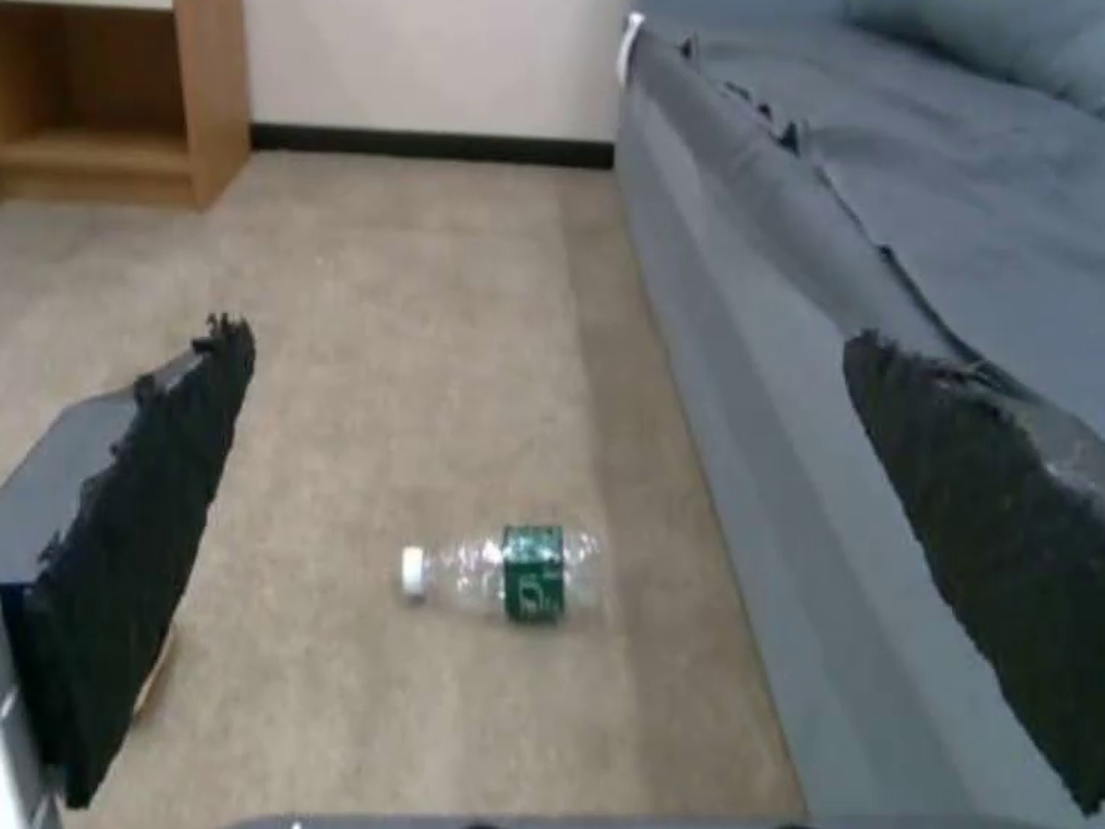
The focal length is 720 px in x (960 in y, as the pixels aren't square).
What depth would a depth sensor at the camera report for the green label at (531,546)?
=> I'd estimate 0.647 metres.
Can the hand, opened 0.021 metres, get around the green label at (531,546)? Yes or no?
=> No.
